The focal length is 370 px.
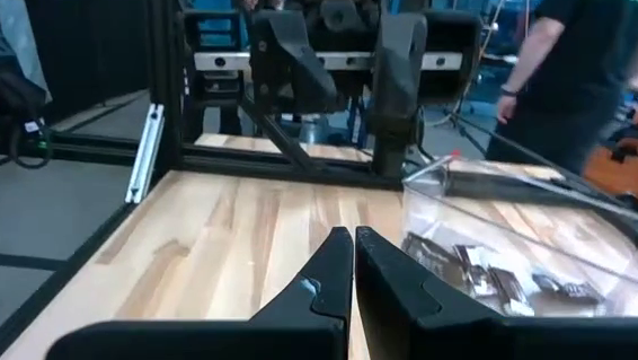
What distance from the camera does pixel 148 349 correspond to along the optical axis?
0.117ft

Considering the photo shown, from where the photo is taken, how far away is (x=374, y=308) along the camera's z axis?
8.6cm

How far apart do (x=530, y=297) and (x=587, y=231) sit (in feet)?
0.807

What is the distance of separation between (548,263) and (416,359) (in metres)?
0.433

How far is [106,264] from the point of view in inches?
15.16

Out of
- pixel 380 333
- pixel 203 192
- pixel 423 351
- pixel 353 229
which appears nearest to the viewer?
pixel 423 351

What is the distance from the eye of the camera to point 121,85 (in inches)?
140.57

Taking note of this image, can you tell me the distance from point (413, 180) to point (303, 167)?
236 millimetres

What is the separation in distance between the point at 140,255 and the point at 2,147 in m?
0.360

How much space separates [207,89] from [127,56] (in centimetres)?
392.9

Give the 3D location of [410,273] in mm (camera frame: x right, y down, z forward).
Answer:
(19, 20, 77)

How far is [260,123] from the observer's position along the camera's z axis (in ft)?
1.874

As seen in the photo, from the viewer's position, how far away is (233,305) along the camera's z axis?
0.353m

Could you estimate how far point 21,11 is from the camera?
258.2 cm

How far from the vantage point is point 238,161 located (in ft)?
2.021

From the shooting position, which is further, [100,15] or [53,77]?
[100,15]

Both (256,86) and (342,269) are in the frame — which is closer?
(342,269)

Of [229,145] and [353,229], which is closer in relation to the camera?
[353,229]

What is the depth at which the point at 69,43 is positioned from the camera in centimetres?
298.6

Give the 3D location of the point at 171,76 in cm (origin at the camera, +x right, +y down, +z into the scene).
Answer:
(-21.4, -15.1, 53.8)

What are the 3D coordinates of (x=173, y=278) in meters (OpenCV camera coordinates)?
(-0.149, 0.100, 0.377)

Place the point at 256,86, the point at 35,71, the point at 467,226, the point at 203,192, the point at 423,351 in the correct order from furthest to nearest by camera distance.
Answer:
the point at 35,71, the point at 203,192, the point at 467,226, the point at 256,86, the point at 423,351

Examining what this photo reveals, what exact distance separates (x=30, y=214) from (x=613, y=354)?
2.389m
